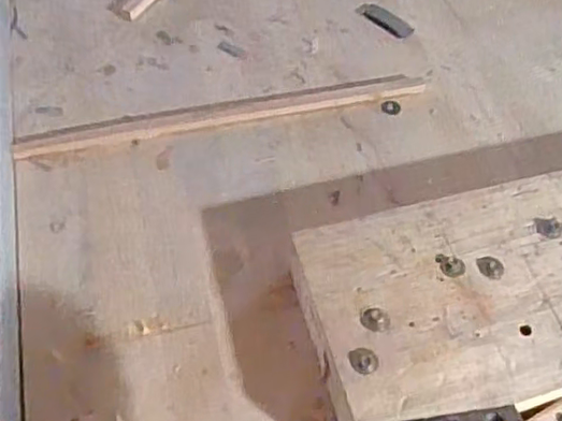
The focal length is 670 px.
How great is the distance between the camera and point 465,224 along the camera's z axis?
527mm

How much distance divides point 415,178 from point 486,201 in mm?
101

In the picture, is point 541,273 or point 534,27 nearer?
point 541,273

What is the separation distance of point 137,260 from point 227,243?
0.08 m

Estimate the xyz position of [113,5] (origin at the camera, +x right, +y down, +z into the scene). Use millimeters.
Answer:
(-186, -229, 762)

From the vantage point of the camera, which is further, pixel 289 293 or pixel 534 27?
pixel 534 27

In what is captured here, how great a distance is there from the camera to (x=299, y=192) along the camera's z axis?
61.9 centimetres

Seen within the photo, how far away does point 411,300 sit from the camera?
0.49m

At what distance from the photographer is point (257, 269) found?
0.57m

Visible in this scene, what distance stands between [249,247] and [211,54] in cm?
24.8

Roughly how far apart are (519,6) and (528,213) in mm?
354

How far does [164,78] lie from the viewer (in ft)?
2.31

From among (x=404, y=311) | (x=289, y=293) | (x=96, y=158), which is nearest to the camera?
(x=404, y=311)

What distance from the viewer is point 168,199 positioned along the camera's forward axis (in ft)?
2.01

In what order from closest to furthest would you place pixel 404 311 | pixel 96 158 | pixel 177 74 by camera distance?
pixel 404 311, pixel 96 158, pixel 177 74

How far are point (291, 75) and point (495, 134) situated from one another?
0.720 feet

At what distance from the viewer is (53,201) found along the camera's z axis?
0.61 m

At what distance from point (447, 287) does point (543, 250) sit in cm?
8.7

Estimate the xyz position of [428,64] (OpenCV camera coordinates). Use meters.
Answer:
(0.158, -0.156, 0.701)

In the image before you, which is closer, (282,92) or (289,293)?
(289,293)

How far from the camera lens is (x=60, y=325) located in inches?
21.62

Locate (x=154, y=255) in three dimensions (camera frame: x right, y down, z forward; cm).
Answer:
(-10.7, 3.8, 58.2)

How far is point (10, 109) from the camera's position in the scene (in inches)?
27.09
